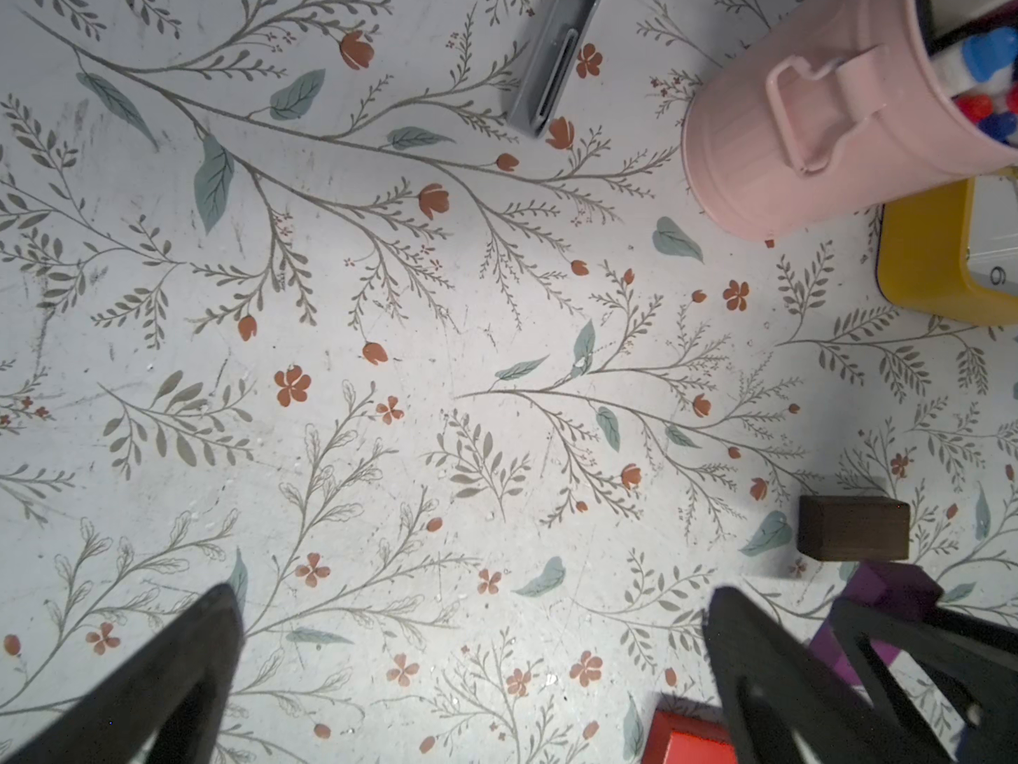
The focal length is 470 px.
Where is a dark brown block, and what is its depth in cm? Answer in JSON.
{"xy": [858, 529], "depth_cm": 25.4}
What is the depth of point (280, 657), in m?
0.211
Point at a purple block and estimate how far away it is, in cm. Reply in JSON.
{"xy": [890, 587], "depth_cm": 19.9}
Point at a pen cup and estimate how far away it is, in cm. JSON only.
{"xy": [825, 126], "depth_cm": 17.7}
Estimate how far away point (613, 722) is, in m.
0.241
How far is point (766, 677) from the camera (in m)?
0.076
